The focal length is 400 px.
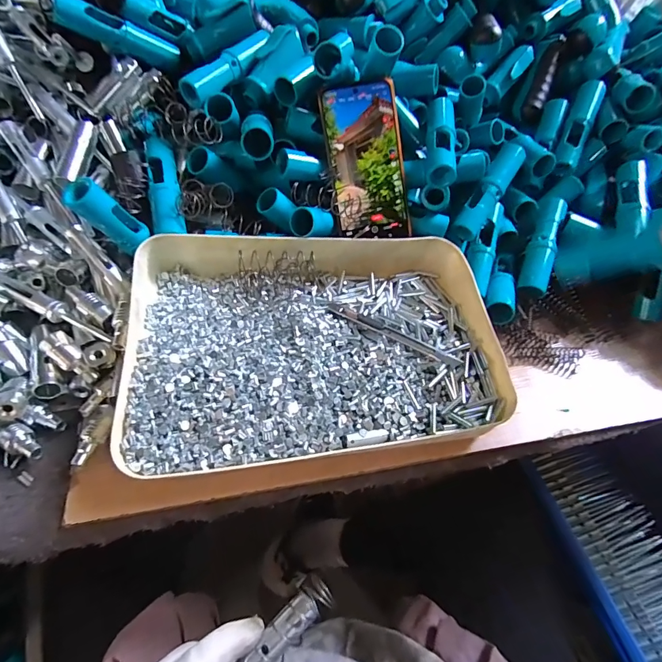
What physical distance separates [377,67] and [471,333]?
279 millimetres

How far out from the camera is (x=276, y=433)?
1.020ft

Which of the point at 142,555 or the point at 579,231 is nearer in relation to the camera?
the point at 579,231

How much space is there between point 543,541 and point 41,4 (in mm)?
939

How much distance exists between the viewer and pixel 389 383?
354 millimetres

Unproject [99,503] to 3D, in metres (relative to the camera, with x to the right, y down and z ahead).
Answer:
(-0.180, 0.134, 0.311)

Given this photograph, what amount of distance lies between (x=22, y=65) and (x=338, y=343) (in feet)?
1.461

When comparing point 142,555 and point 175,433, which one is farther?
point 142,555

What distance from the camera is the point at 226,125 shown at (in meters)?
0.413

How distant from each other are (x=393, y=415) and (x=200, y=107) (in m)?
0.358

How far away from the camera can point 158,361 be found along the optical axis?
0.333m

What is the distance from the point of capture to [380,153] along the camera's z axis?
0.414 m

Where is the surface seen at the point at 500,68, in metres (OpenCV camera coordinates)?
(0.223, -0.345, 0.527)

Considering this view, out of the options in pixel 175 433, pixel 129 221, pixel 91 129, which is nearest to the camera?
pixel 175 433

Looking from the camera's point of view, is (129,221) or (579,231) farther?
(579,231)

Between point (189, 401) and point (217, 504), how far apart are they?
8.8 centimetres

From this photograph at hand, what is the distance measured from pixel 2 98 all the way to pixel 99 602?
59.0 centimetres

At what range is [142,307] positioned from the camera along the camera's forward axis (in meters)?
0.363

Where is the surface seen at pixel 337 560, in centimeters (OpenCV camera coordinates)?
(1.0, 38.0, 66.3)

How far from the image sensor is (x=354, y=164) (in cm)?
41.6

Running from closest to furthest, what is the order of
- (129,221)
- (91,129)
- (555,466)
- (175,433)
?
(175,433), (129,221), (91,129), (555,466)

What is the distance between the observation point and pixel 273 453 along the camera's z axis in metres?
0.303

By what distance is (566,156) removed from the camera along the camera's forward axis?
0.484m
